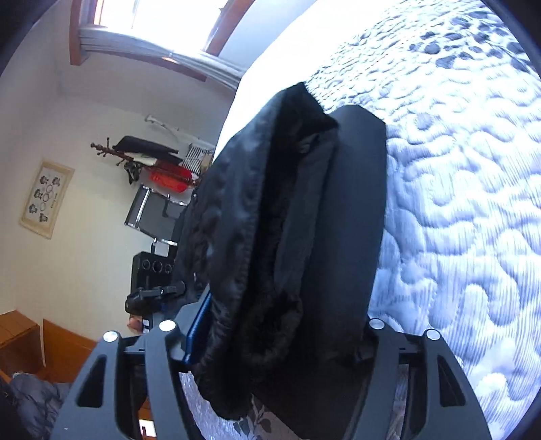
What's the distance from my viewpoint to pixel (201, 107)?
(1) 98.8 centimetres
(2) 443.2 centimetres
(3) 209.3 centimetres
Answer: (3)
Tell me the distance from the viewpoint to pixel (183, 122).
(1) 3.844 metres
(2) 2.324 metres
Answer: (2)
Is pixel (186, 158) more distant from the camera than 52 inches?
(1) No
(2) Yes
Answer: (2)
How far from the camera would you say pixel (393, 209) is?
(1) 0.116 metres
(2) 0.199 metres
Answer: (1)
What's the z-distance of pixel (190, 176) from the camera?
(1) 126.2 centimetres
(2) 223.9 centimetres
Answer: (2)
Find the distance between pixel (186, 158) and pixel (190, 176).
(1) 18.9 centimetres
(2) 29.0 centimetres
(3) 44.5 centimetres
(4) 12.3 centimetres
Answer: (2)
